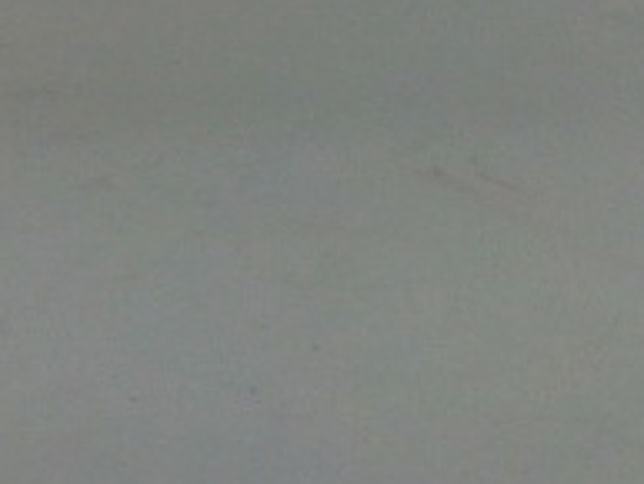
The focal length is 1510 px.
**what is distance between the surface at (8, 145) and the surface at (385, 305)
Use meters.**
about 0.143 m

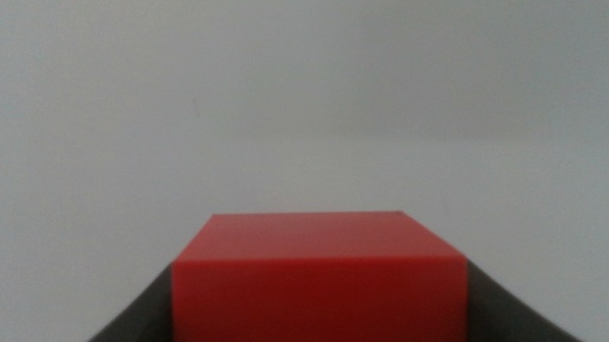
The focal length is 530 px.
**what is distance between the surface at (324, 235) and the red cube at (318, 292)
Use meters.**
about 0.037 m

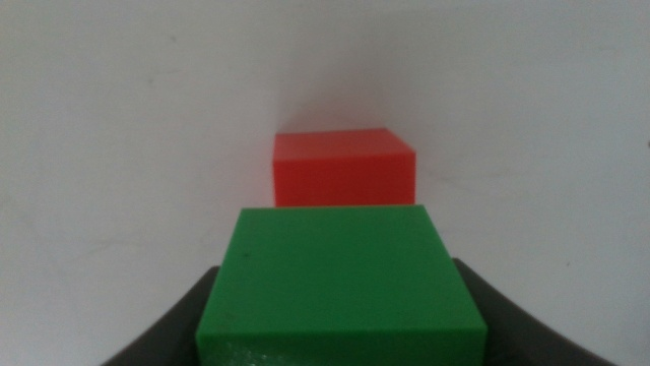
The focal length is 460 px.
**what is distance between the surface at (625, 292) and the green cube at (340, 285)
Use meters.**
about 0.211 m

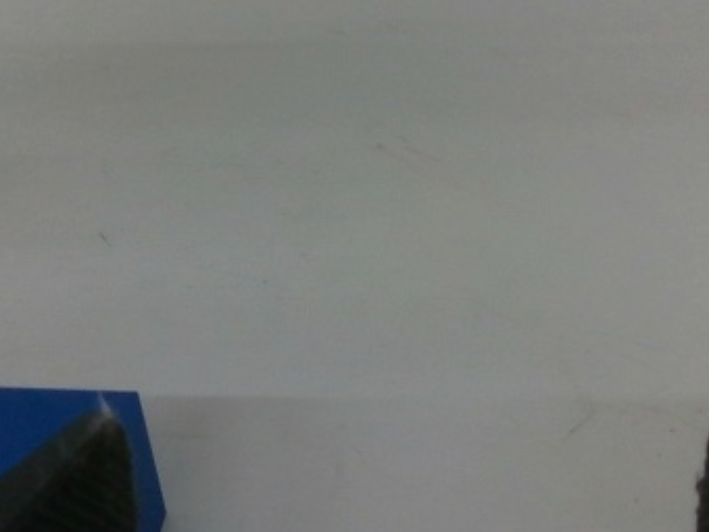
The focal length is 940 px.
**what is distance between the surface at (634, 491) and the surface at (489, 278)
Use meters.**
about 0.107 m

